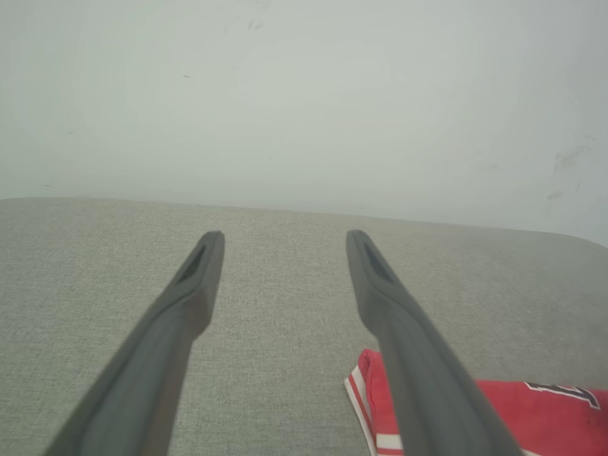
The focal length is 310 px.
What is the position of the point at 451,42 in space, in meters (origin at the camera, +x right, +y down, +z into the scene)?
(0.265, -0.335, 0.548)

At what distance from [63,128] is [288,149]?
1.344ft

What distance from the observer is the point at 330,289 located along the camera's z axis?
1.109ft

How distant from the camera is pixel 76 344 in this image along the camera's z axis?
0.783 feet

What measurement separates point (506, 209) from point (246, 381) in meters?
0.757

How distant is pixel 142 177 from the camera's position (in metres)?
0.596

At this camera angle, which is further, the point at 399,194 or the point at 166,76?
the point at 399,194

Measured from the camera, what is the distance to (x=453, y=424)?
0.054 meters

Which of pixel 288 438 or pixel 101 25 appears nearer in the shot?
pixel 288 438

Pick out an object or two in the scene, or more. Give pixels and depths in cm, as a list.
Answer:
- garment [526, 405]: 24.9 cm

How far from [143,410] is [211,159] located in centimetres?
58.4

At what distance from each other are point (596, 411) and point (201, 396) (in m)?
0.312

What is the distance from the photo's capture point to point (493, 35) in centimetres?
55.0

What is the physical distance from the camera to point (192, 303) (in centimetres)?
7.5

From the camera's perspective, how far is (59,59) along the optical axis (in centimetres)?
47.9

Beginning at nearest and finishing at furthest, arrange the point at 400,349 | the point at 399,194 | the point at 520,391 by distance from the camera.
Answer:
the point at 400,349 → the point at 520,391 → the point at 399,194

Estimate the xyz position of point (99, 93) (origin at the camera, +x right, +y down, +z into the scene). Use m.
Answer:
(-0.353, -0.233, 0.513)

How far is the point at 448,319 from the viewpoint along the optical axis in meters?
0.326
